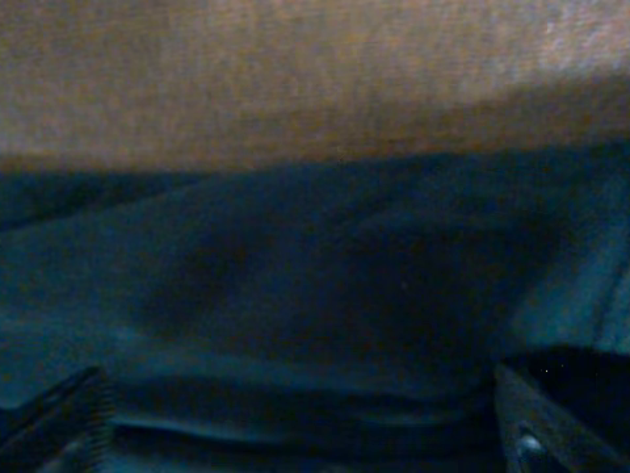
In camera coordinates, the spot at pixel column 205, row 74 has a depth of 0.10 m.
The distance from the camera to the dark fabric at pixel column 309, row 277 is 0.10 m.
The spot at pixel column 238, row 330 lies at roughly 0.10 m from the camera.
